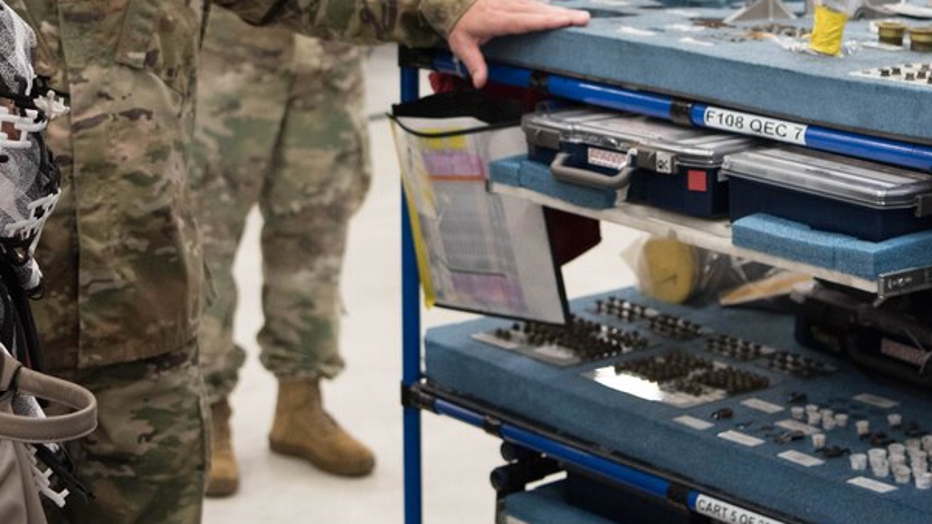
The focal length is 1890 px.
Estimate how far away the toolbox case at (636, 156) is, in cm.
254.7
